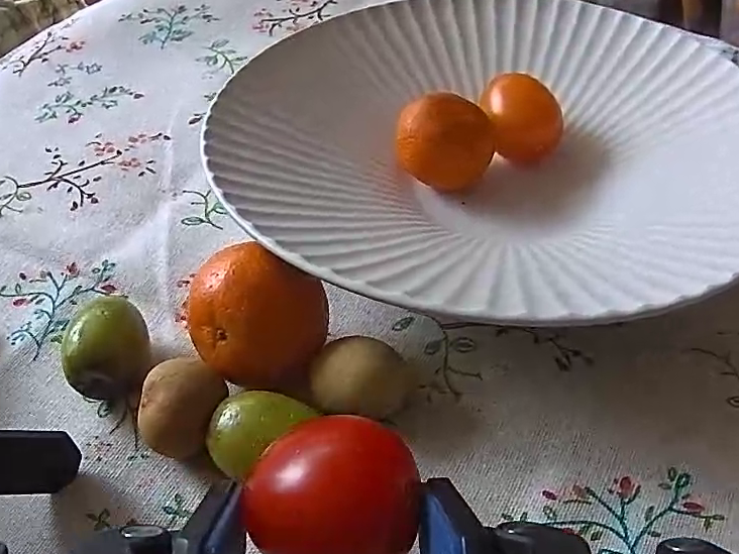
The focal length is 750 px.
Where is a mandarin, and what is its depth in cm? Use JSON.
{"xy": [445, 135], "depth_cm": 25.4}
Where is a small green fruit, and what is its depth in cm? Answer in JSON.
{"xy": [109, 340], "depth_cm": 21.1}
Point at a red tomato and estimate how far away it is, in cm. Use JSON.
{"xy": [333, 494], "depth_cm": 12.8}
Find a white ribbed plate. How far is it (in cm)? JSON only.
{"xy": [669, 190], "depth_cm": 24.1}
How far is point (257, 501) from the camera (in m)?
0.134
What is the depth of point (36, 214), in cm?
29.3
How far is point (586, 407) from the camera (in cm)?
20.3
